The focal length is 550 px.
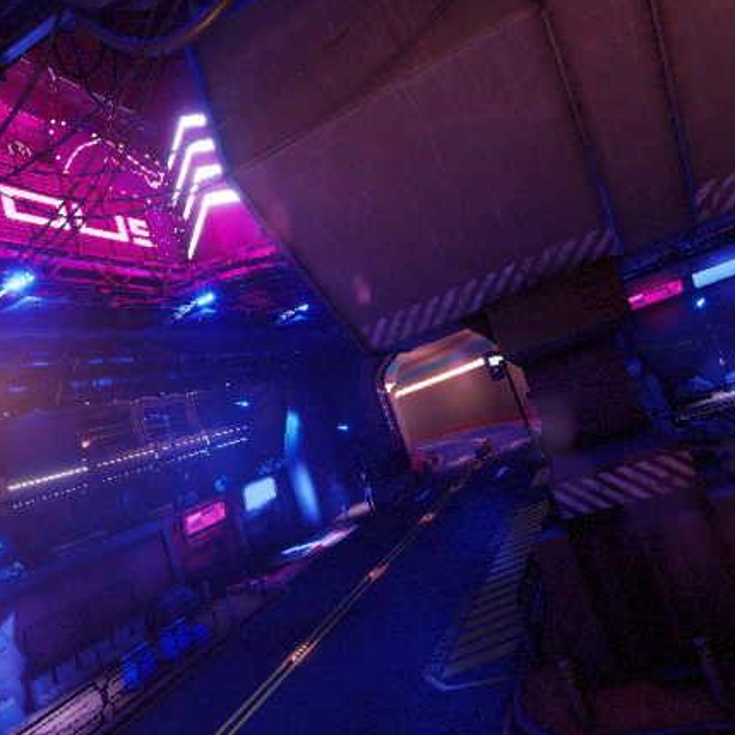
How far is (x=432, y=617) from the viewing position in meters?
16.9

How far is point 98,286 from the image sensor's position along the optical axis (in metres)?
35.5

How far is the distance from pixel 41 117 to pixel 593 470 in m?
44.4

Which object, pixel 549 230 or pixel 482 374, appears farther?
pixel 482 374

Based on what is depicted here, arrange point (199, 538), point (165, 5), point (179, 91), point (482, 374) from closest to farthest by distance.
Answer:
1. point (199, 538)
2. point (179, 91)
3. point (165, 5)
4. point (482, 374)

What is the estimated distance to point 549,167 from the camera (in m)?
9.15

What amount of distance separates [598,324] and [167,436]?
35106 mm

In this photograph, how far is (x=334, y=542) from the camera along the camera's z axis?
3331 cm

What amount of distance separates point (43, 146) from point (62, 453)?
21416 mm

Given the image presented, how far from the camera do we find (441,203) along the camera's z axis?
9.77 metres

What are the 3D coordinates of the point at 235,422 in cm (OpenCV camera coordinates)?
(-1070, 434, 4666)

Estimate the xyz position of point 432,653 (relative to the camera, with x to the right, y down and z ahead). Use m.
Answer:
(1.74, 7.30, 14.67)

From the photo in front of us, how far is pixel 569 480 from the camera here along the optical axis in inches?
429

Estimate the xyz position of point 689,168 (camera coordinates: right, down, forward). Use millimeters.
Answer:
(5664, -3491, 8992)

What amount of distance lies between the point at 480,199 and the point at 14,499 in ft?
94.9

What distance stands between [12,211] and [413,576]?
30.1 m

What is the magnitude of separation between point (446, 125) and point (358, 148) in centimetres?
153

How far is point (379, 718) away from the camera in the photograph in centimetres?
1263

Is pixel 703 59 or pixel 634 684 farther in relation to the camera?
pixel 634 684

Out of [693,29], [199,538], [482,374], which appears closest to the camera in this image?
[693,29]

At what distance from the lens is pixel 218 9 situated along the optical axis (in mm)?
6586

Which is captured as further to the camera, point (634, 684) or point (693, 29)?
point (634, 684)

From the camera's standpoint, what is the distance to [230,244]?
47.0 m
